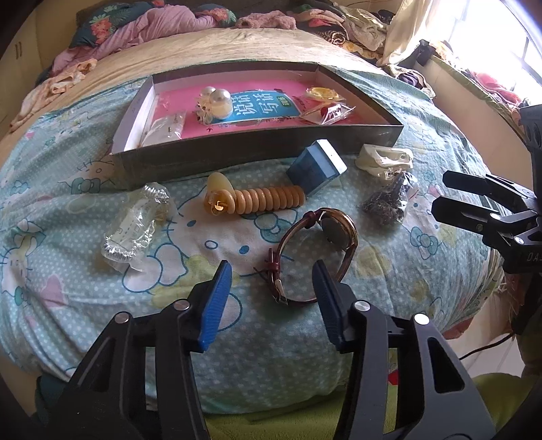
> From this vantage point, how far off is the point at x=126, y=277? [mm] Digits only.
116
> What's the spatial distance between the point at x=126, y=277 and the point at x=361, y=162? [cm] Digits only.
24
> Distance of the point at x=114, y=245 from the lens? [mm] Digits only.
110
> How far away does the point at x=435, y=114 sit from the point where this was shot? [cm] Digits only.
38
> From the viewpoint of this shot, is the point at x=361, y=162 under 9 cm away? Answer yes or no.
no
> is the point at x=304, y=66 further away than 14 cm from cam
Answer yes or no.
yes
